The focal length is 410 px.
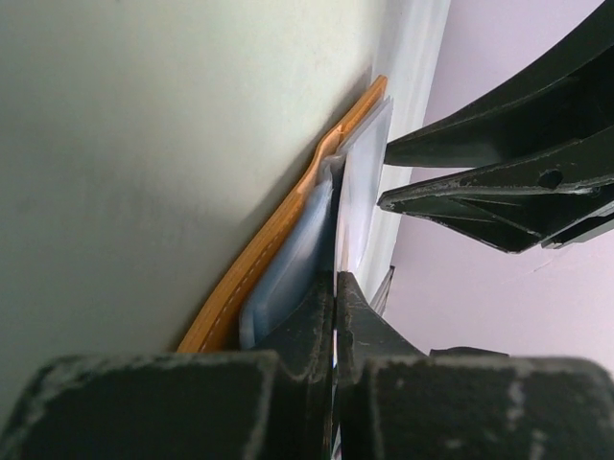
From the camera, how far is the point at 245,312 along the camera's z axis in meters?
0.093

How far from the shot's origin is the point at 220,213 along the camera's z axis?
8.6 cm

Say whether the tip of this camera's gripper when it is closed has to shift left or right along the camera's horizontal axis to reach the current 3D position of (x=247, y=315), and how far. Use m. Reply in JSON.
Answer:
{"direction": "left", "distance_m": 0.024}

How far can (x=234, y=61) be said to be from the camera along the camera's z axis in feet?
0.254

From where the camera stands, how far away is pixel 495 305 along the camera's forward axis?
0.671 metres

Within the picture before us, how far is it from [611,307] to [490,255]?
20.2 centimetres

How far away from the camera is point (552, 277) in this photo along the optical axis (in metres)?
0.637

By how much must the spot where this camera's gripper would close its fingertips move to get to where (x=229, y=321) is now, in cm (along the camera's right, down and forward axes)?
(-2.7, 0.2, -5.8)

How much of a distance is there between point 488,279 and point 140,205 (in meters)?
0.697

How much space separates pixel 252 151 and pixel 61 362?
0.211 ft

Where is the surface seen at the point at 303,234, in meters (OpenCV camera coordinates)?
(-0.001, 0.001, 0.114)

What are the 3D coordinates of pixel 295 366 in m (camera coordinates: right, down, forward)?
(-0.002, 0.023, 0.070)

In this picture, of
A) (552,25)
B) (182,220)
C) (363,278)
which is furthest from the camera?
(552,25)

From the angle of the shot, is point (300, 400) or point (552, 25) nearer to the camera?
point (300, 400)

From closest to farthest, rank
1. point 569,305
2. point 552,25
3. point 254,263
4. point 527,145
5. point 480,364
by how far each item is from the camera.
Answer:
point 480,364 → point 254,263 → point 527,145 → point 552,25 → point 569,305

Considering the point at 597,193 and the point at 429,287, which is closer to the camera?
the point at 597,193

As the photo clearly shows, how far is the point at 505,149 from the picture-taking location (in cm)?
20.2

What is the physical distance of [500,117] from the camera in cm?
18.3

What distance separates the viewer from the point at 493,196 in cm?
19.1

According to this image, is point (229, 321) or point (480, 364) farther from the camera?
point (229, 321)

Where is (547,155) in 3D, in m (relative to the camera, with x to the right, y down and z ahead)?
(0.099, -0.031, 0.162)

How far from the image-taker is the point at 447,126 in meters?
0.193

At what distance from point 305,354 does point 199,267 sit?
1.06 inches

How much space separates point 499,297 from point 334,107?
2.066 feet

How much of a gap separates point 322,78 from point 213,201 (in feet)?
0.215

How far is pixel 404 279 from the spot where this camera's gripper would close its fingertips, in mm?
593

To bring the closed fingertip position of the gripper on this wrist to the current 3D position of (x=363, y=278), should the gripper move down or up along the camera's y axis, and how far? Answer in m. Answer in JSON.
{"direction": "down", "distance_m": 0.023}
